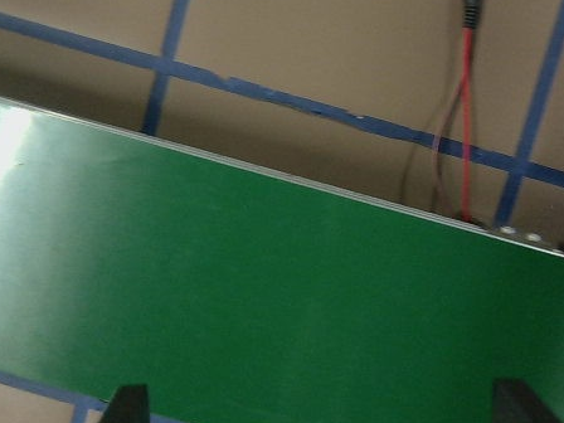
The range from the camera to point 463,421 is 13.2 in.
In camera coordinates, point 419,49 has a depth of 14.6 in.
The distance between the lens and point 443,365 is 13.0 in.
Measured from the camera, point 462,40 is 14.5 in away.
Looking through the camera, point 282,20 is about 14.5 in away.
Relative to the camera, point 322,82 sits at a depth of 14.8 in.
